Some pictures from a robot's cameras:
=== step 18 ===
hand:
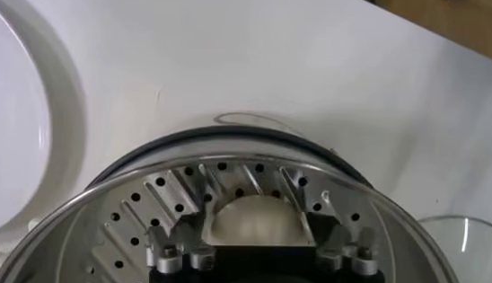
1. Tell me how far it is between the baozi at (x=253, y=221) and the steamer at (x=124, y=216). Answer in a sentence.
They're about 9.9 centimeters apart.
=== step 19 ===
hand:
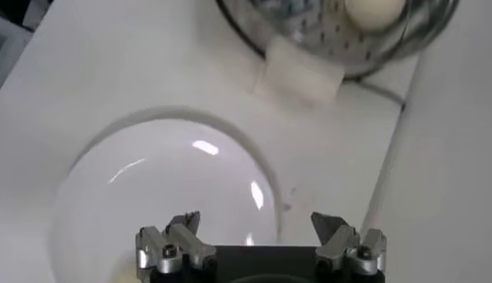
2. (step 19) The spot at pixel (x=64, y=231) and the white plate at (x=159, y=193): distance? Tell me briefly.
Straight line: 13.1 centimeters.
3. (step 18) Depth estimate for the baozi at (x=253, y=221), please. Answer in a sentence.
I'd estimate 22.3 centimeters.
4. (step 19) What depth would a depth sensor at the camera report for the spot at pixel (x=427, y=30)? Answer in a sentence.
It's about 31.8 centimeters away.
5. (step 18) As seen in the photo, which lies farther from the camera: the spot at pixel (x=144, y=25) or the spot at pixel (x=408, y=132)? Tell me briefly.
Looks like the spot at pixel (x=408, y=132).
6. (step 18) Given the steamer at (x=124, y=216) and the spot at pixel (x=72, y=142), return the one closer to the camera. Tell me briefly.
Going with the steamer at (x=124, y=216).
